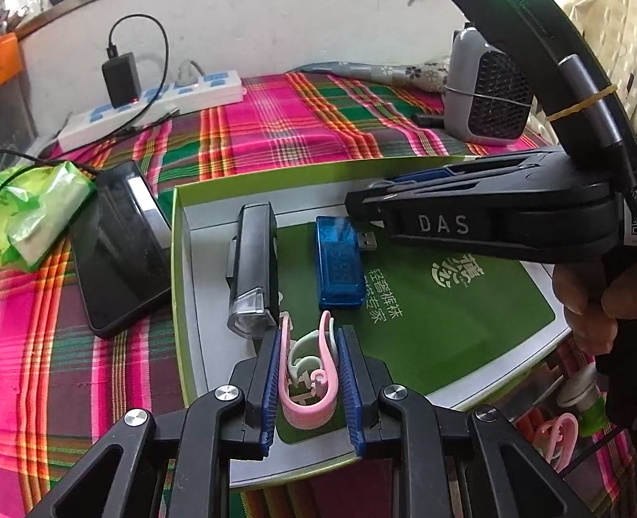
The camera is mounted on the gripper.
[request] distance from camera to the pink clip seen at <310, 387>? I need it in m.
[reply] 0.108 metres
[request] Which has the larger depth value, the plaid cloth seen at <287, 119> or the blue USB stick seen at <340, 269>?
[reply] the plaid cloth
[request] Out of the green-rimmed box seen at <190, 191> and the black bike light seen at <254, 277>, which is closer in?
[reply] the black bike light
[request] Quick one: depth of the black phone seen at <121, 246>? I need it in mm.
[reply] 165 millimetres
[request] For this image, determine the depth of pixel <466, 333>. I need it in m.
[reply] 0.146 metres
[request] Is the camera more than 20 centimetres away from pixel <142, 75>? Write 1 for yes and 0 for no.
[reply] 1
